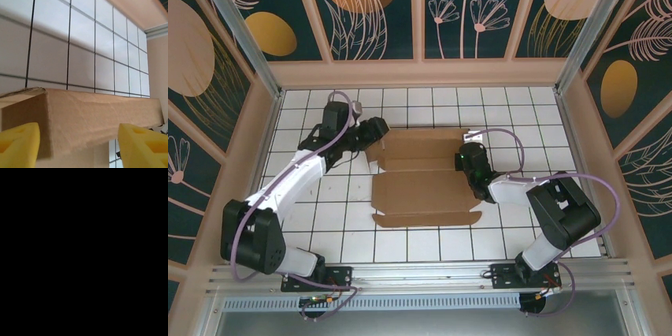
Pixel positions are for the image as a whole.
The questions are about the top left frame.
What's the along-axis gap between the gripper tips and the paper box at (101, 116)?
Estimated 4.7 centimeters.
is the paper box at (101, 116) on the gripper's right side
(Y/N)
Y
